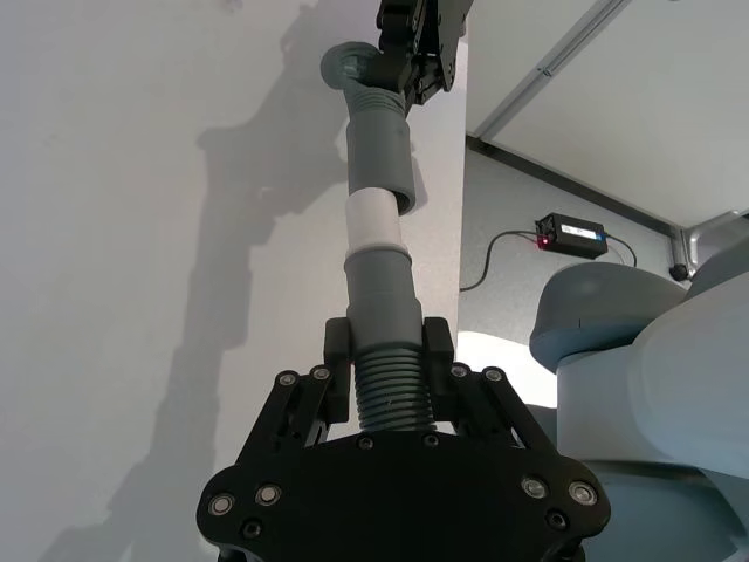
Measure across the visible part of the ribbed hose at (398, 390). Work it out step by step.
Real span ≈ 2.5 cm
Opposite edges: (357, 394), (426, 388)
Span in the image = √((426 - 357)² + (394 - 388)²) = 69 px
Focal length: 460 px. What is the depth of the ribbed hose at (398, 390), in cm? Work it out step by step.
Depth = focal length × real span / span in the image = 460 × 2.5 / 69 = 16.7 cm
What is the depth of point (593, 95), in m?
1.447
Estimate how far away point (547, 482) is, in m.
0.116
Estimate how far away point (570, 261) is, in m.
1.832
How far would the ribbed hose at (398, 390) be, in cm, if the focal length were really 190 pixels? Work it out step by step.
Depth = focal length × real span / span in the image = 190 × 2.5 / 69 = 6.9 cm
